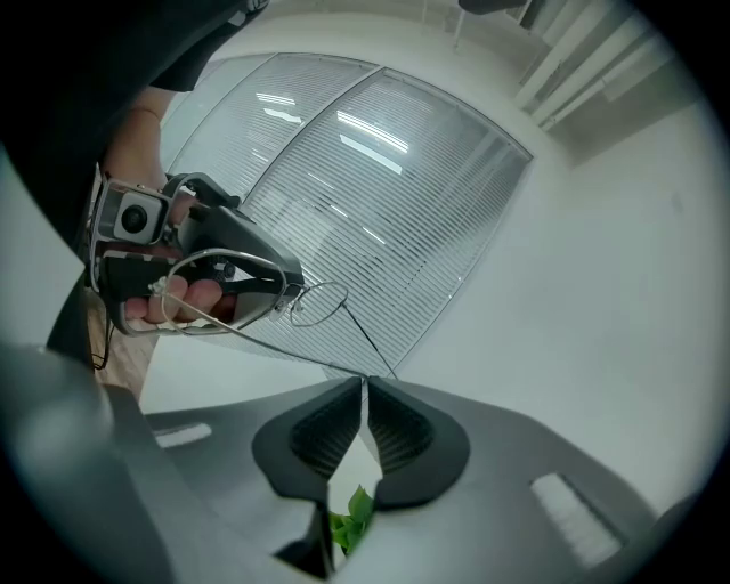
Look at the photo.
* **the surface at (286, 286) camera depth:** 9.7 centimeters
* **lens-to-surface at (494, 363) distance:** 55.1 centimeters
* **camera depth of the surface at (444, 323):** 63.0 centimeters
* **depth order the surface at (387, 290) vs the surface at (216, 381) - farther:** the surface at (387, 290)
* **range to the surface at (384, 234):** 66.8 centimeters
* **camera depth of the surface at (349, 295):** 68.2 centimeters
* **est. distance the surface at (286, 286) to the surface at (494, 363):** 76.3 centimeters
